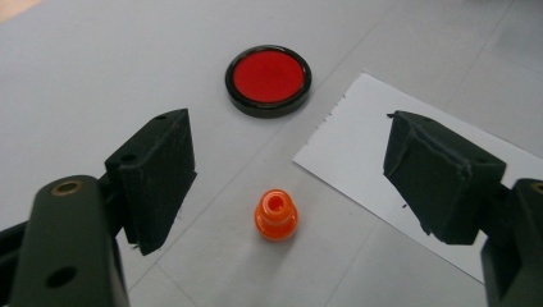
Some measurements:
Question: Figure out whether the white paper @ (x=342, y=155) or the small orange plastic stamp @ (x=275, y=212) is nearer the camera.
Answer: The small orange plastic stamp.

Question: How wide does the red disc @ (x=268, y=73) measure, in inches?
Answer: ~2.1 inches.

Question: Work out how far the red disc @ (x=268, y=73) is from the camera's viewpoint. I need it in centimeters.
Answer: ~22.0 centimeters.

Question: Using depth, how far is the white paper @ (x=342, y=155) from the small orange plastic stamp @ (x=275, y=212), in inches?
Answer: ~3.1 inches.

